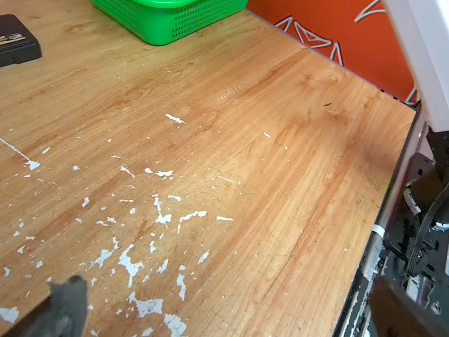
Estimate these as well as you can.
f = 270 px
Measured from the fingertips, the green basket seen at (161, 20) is 447 millimetres away.
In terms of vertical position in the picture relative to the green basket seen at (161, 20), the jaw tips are further down.
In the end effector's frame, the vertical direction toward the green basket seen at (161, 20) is up.
